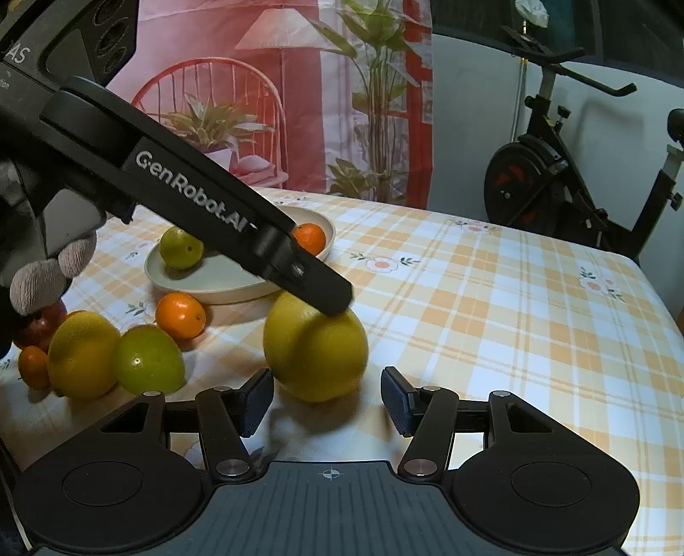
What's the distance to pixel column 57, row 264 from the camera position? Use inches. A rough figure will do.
4 inches
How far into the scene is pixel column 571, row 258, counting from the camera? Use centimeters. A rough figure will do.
31 centimeters
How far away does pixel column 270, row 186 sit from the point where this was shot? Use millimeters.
828 millimeters
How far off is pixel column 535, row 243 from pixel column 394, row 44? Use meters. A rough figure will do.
0.77 meters
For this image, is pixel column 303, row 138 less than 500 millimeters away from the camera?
No
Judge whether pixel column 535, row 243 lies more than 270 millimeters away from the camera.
Yes
